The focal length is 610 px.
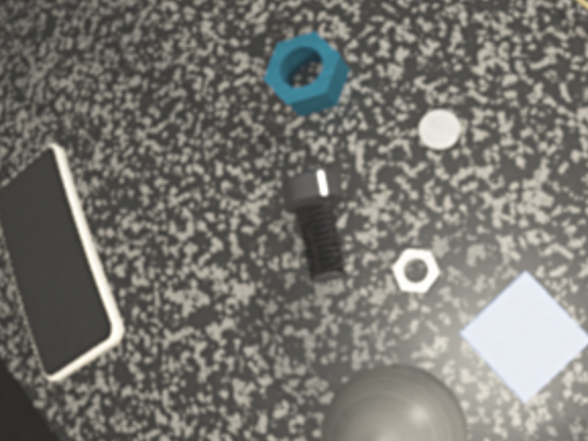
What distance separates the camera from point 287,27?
349 millimetres

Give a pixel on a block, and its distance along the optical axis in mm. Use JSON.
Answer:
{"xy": [523, 336], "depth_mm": 239}

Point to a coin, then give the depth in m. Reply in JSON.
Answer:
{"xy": [440, 129], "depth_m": 0.300}

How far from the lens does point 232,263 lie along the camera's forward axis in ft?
1.085

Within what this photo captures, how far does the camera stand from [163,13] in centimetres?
38.8

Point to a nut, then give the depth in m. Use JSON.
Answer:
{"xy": [407, 261], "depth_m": 0.287}

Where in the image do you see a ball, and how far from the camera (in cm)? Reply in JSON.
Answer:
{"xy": [393, 435], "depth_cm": 22.0}

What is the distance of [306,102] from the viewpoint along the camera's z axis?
0.316 metres

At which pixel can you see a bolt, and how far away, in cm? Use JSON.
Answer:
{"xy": [318, 220], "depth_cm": 29.1}

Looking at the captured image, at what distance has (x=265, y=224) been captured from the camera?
32.8cm
